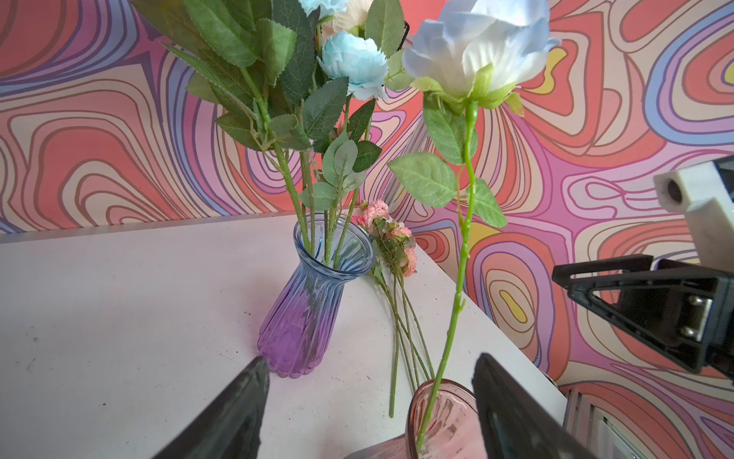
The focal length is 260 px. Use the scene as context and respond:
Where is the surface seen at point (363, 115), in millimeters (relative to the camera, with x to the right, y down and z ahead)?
(-7, -106, 265)

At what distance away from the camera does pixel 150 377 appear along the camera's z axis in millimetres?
316

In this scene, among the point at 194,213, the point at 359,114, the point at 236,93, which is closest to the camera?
the point at 236,93

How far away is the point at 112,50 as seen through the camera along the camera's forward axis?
13.74 inches

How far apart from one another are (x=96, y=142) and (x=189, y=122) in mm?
127

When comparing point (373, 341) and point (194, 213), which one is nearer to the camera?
point (373, 341)

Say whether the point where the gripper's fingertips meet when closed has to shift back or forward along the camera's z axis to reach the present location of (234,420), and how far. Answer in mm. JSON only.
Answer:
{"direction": "back", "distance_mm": 23}

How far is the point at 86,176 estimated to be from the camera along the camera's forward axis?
40.4 centimetres

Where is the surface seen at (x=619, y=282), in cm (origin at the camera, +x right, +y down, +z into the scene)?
(19.4, 4.1, 19.9)

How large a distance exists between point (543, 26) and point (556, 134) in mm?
590

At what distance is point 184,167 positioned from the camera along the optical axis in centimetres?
48.7

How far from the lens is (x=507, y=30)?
142mm

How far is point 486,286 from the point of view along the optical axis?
0.769m

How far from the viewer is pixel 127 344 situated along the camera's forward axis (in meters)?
0.331

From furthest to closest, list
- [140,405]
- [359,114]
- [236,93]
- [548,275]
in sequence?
[548,275]
[140,405]
[359,114]
[236,93]

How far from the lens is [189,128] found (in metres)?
0.457

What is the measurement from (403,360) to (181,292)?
1.305 feet

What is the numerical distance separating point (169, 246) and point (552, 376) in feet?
3.054

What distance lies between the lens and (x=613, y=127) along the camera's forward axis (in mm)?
546

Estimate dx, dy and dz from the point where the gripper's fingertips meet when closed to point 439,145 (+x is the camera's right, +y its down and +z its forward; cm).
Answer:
(5.2, -10.6, 9.4)

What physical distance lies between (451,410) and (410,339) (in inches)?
11.22

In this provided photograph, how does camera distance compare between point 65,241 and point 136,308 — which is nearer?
point 136,308

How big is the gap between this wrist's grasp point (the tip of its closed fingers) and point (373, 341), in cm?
42.7

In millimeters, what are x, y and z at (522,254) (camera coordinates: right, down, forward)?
(411, 73, 691)

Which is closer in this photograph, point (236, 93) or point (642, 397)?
point (236, 93)

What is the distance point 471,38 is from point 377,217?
606mm

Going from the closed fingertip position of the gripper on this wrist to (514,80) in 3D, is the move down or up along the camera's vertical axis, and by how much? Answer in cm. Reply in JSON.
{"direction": "up", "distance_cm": 13.9}
